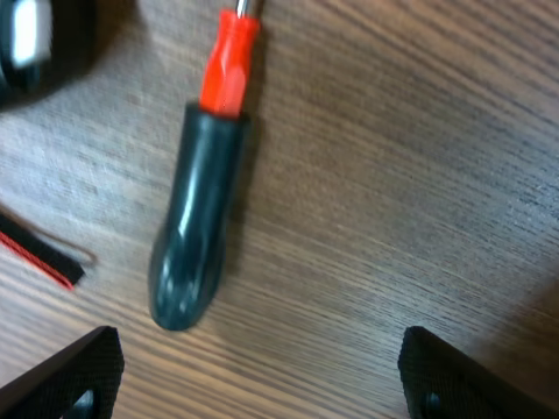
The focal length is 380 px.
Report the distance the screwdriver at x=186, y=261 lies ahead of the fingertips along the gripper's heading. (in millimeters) Moving straight along its axis, the tool tip reaches the level of the screwdriver at x=186, y=261 after 23 mm.
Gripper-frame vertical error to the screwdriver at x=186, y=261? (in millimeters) In the wrist view, the vertical jog that puts the tool tip in line with the screwdriver at x=186, y=261 is 10 mm up.
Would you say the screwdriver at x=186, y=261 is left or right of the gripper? Aligning the TCP with the screwdriver at x=186, y=261 requires a shift to the left.
